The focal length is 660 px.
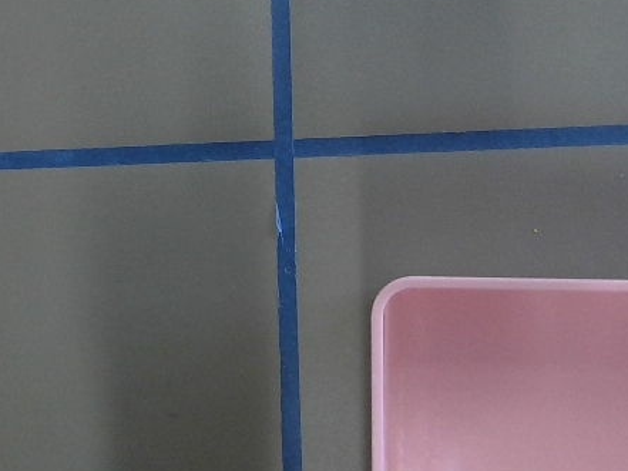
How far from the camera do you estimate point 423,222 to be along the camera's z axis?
0.35 meters

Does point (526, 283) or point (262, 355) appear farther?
point (262, 355)

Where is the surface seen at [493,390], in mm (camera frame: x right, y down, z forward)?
(90, 78, 344)

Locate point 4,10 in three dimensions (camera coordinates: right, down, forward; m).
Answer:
(-0.175, -0.127, 0.356)

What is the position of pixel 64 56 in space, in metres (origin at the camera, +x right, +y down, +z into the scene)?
(-0.139, -0.100, 0.355)

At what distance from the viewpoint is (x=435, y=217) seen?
348mm

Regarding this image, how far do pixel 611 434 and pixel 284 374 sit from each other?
0.541 ft

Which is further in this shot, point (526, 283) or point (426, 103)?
point (426, 103)

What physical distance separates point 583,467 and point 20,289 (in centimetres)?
30.7

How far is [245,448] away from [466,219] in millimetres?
167

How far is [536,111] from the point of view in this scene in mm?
345

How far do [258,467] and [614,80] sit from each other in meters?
0.27

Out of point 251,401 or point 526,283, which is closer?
point 526,283

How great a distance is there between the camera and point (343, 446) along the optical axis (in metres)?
0.35

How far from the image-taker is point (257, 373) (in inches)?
13.91

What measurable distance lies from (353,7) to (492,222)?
0.443 ft

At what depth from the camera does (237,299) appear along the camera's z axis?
0.35 metres

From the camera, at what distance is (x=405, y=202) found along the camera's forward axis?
34.9 cm

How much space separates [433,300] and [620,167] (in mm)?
117

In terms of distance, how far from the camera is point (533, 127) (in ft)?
1.13

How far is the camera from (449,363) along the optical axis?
0.34 m
